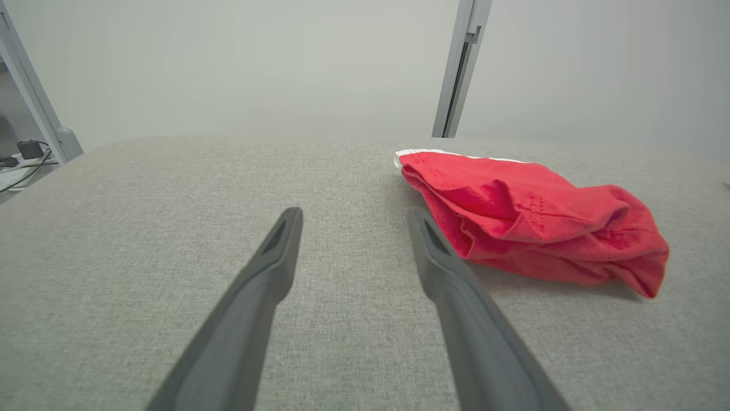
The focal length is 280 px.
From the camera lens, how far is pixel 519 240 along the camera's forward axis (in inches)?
5.81

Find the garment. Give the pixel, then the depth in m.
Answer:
[530,223], 0.144 m

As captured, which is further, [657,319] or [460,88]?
[460,88]

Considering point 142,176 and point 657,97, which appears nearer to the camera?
point 142,176

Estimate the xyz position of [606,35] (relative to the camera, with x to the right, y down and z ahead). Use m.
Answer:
(0.542, -0.359, 0.606)

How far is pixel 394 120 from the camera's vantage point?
2.351 feet

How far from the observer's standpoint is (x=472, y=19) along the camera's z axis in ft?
1.975

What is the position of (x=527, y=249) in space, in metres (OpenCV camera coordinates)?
(0.099, 0.033, 0.170)

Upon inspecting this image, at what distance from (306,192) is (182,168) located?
0.514 ft

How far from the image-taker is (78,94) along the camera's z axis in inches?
26.43

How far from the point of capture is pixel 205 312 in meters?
0.172

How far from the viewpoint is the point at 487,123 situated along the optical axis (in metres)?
0.733

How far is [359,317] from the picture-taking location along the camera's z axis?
0.175 metres

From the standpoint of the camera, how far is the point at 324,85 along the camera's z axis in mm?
666

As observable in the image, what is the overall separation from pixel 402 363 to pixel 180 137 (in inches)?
16.65

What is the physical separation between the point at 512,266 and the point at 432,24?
58.5cm

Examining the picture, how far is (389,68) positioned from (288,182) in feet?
1.546
